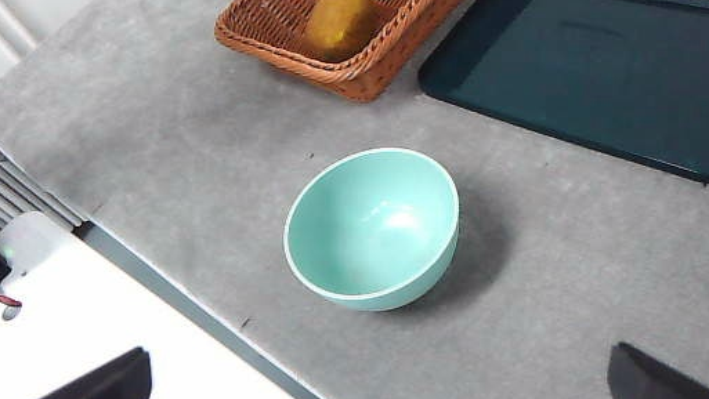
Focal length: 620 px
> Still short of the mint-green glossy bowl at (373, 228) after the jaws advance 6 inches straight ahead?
Yes.
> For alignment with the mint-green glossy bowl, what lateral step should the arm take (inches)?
Left by 0.2 inches.
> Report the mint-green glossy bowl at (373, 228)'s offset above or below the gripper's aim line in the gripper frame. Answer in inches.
Down by 4.2 inches.
